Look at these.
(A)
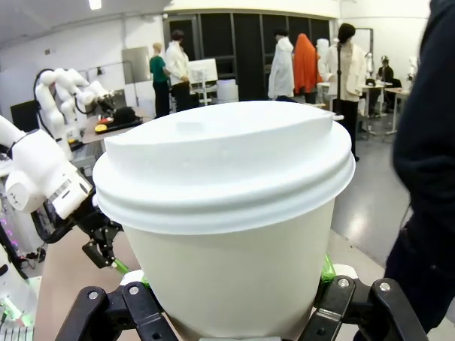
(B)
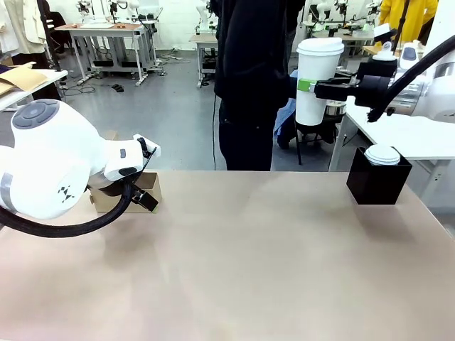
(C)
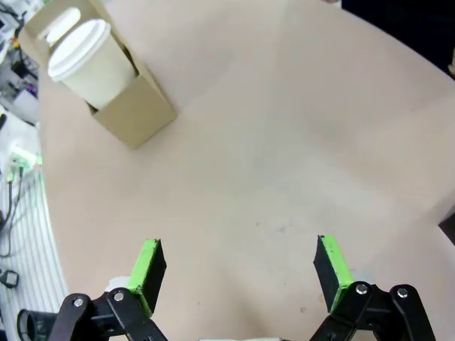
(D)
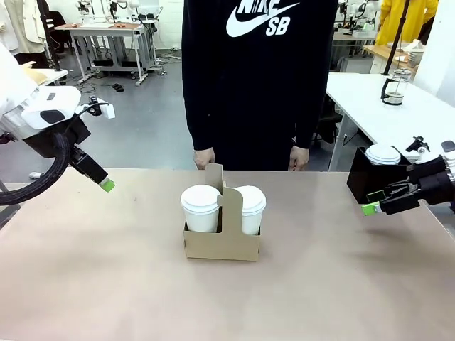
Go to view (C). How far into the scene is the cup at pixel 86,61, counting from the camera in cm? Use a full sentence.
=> The depth of the cup at pixel 86,61 is 26cm.
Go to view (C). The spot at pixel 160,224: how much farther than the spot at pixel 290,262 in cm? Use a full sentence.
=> Along the viewing axis, the spot at pixel 160,224 lies beyond the spot at pixel 290,262 by 6cm.
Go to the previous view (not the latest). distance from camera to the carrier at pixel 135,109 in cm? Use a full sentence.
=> Judging by eye, the carrier at pixel 135,109 is 33cm from the camera.
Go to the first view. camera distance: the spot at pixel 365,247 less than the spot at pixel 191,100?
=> yes
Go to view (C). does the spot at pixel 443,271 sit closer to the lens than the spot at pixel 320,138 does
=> yes
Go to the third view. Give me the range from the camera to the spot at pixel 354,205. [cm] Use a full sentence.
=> Seen from the camera, the spot at pixel 354,205 lies at a depth of 25cm.
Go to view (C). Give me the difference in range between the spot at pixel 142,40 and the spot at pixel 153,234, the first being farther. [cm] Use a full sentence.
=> The difference in camera distance, the spot at pixel 142,40 minus the spot at pixel 153,234, is 20cm.
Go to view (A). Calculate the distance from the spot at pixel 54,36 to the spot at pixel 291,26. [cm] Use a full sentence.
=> The spot at pixel 54,36 and the spot at pixel 291,26 are 567cm apart.
